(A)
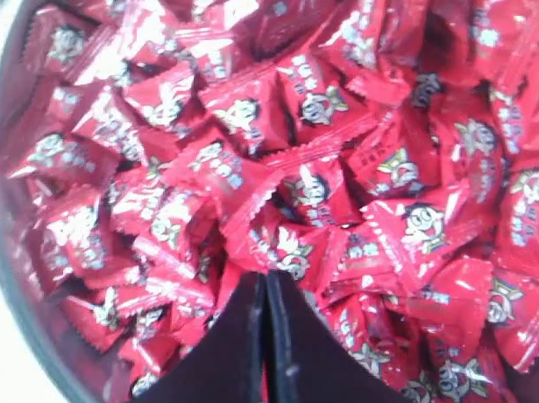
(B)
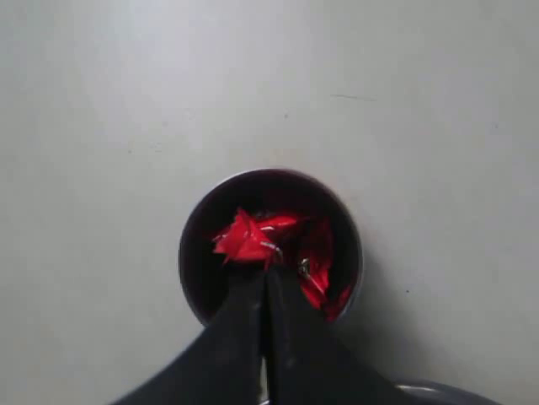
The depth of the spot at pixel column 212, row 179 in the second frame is 23.4 cm.
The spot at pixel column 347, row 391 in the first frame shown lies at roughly 6.5 cm from the camera.
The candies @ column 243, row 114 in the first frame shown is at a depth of 15.0 cm.
